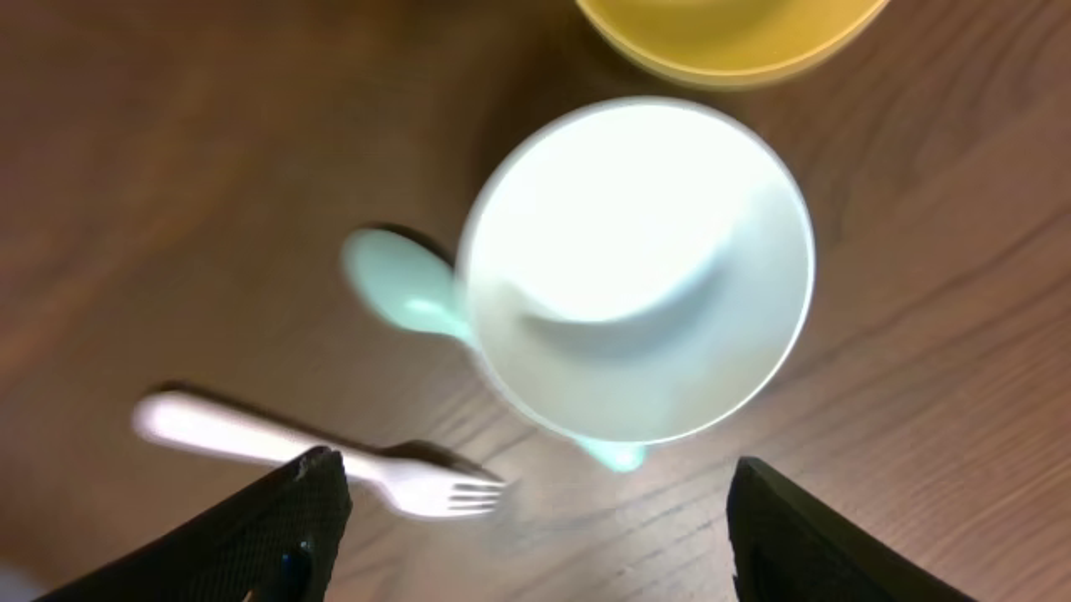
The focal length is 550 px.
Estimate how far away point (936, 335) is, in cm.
24.0
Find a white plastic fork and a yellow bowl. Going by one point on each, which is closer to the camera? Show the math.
White plastic fork: pixel (188, 423), depth ≈ 23.1 cm
Yellow bowl: pixel (708, 42), depth ≈ 19.5 cm
Comparison: 19.5 < 23.1
Closer to the camera: yellow bowl
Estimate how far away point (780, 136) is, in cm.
21.2
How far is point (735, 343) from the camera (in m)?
0.21
